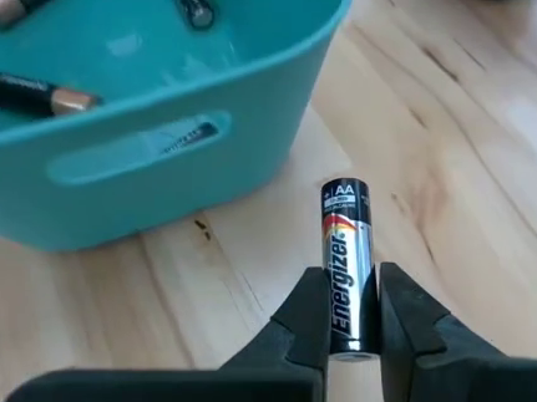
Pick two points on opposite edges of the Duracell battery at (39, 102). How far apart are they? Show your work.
Physical size ≈ 1.4 cm
Edge pixels: (37, 115), (44, 83)
Size in pixels = √((44 − 37)² + (115 − 83)²) = 33 px
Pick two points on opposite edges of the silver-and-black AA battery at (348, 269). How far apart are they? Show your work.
Physical size ≈ 1.2 cm
Edge pixels: (327, 271), (374, 267)
Size in pixels = √((374 − 327)² + (271 − 267)²) = 47 px
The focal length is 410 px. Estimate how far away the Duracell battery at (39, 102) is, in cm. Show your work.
Distance = focal length × physical size / size in pixels = 410 × 1.4 / 33 = 17.4 cm
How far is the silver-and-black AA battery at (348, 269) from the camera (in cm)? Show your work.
Distance = focal length × physical size / size in pixels = 410 × 1.2 / 47 = 10.5 cm
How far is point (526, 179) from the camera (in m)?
0.185
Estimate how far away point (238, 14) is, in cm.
20.0
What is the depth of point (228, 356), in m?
0.141
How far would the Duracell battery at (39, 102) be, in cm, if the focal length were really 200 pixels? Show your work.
Distance = focal length × physical size / size in pixels = 200 × 1.4 / 33 = 8.5 cm
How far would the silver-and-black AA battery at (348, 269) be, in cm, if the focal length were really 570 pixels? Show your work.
Distance = focal length × physical size / size in pixels = 570 × 1.2 / 47 = 14.6 cm
